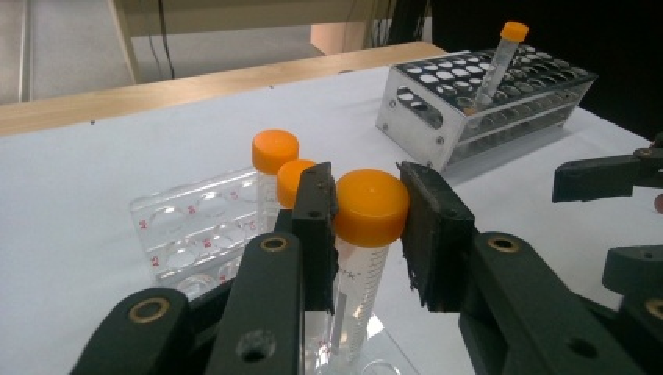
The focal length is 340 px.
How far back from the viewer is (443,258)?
0.258ft

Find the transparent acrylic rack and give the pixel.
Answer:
(183, 227)

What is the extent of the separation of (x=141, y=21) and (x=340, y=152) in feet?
4.303

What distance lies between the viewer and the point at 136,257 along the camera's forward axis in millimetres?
235

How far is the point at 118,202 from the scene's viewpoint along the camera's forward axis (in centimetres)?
26.8

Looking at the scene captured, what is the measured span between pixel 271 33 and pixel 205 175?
7.847 ft

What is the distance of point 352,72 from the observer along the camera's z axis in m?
0.491

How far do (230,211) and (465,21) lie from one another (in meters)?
1.406

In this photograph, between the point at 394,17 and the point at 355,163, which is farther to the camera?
the point at 394,17

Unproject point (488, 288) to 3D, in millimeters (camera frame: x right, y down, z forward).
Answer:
(29, 19, 63)

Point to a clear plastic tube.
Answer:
(360, 235)

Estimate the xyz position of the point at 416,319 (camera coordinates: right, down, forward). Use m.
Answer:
(0.057, 0.088, 0.227)

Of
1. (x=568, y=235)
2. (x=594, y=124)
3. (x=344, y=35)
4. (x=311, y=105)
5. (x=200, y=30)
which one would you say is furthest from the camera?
(x=344, y=35)

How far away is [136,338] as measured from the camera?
0.050m

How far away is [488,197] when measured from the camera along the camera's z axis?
0.327 m

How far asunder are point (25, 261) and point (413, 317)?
0.260 metres

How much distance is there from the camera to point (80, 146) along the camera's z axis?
311mm

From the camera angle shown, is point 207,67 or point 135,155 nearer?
point 135,155

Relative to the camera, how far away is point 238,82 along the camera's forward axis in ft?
1.559
